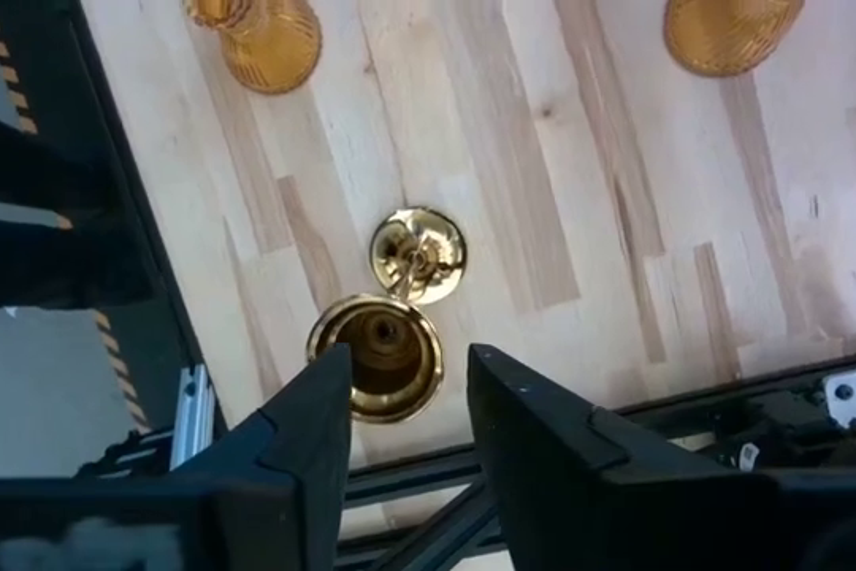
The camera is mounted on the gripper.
1. Determine the displacement, expressed in the gripper frame, that brings the fingertips to the ribbed amber bulb-shaped holder seen at (725, 32). [cm] No need to be exact.
right: 19, up: 9 and forward: 23
